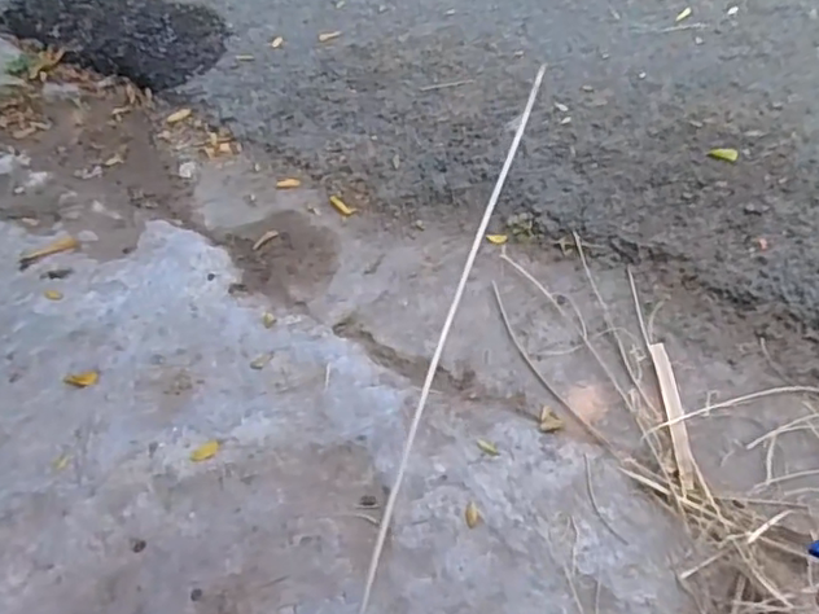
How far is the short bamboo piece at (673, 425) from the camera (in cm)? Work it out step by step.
Opposite edges: (658, 343), (692, 489)
Real size ~ 23.2 cm
Size in pixels = sqrt((692 - 658)**2 + (489 - 343)**2) = 150 px
Focal length ~ 740 px
Distance from the camera = focal length * real size / size in pixels = 740 * 23.2 / 150 = 114.5 cm
